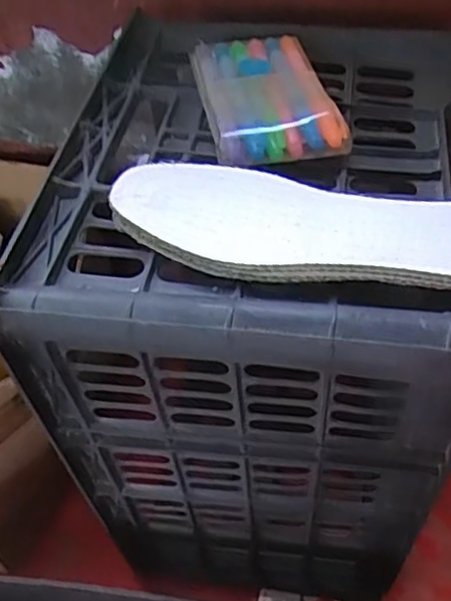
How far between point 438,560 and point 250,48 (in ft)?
1.825

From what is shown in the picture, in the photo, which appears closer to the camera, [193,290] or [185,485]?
[193,290]

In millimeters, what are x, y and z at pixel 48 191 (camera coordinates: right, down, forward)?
(-109, -67, 397)

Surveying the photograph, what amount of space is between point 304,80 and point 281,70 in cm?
2.1

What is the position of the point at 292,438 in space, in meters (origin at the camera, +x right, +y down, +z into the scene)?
(0.045, 0.093, 0.406)

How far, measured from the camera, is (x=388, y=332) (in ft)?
0.993

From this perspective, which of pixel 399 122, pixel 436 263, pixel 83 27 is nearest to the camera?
pixel 436 263

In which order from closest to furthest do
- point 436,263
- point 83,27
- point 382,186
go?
point 436,263
point 382,186
point 83,27

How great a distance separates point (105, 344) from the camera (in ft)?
1.138

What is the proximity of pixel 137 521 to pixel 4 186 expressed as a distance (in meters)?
0.446

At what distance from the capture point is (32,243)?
37.2cm

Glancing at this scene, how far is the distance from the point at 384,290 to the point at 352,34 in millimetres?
271

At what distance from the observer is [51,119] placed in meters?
0.751

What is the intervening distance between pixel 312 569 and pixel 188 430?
29.9 centimetres

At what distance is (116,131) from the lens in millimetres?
442

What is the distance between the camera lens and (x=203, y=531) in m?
0.562

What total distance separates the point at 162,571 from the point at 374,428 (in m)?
0.369

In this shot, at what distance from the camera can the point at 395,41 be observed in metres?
0.503

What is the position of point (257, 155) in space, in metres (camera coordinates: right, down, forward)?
(0.022, -0.094, 0.404)

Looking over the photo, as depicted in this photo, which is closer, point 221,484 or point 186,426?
point 186,426

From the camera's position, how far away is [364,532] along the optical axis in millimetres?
521

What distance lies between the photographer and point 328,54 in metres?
0.498
